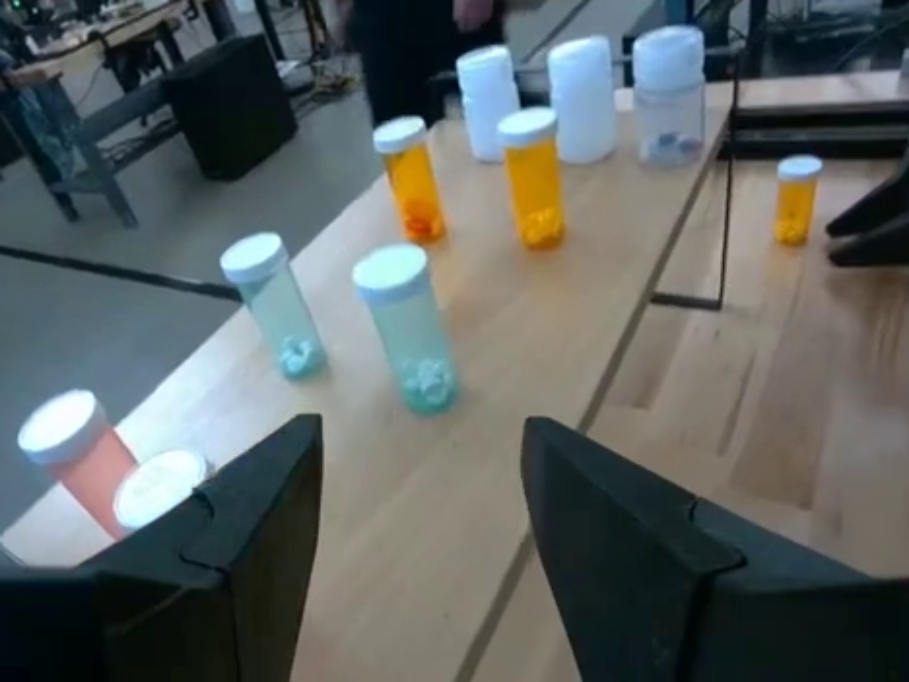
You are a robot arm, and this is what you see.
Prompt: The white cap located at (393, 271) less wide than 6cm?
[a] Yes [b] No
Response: a

